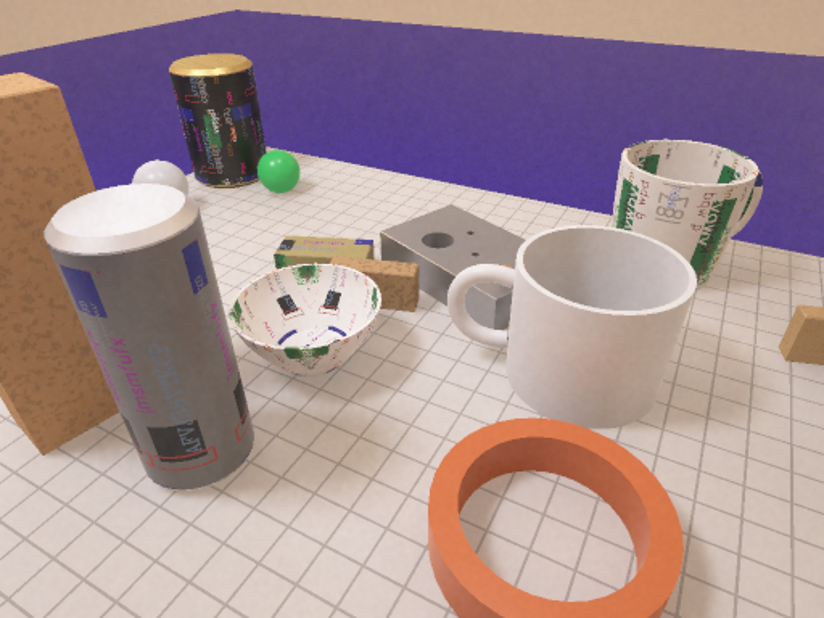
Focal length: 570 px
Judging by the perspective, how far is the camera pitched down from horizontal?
About 35°.

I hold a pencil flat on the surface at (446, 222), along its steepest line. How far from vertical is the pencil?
About 90°.

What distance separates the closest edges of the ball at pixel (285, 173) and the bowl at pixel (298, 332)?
About 0.194 m.

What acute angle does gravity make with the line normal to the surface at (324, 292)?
About 61°.

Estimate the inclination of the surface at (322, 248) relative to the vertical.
About 89°.

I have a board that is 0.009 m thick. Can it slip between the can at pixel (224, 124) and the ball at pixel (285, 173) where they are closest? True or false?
True.

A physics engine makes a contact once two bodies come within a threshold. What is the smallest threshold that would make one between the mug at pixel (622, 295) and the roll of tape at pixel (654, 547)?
About 0.022 m.

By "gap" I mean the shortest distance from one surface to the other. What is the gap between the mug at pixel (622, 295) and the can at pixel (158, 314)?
About 0.119 m.

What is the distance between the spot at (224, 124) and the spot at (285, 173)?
About 0.070 m.

